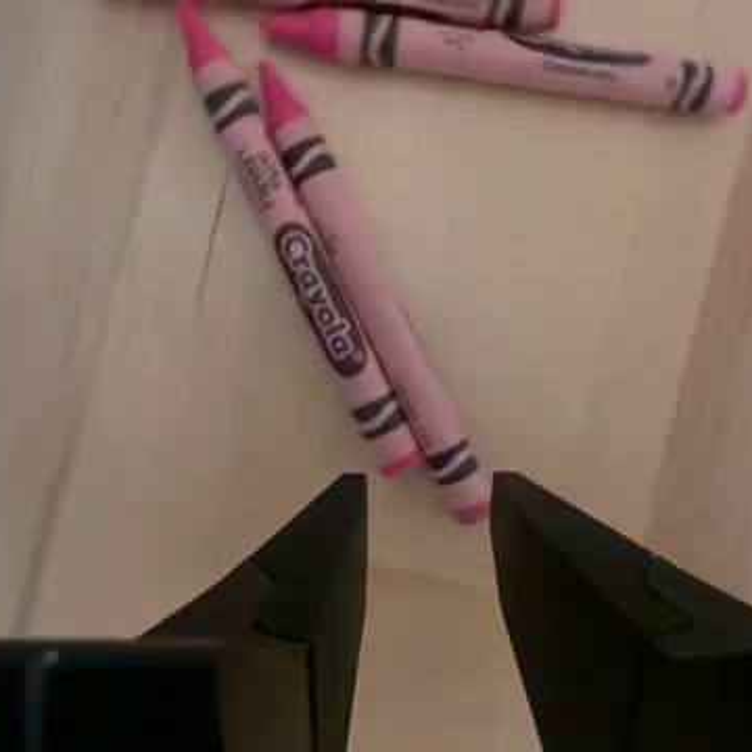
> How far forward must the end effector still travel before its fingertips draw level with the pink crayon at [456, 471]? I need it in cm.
1.8 centimetres
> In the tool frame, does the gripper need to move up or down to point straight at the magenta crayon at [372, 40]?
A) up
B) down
A)
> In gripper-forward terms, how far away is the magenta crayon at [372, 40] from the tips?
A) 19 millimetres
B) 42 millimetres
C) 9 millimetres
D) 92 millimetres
B)
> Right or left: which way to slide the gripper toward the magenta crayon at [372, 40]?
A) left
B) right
A)
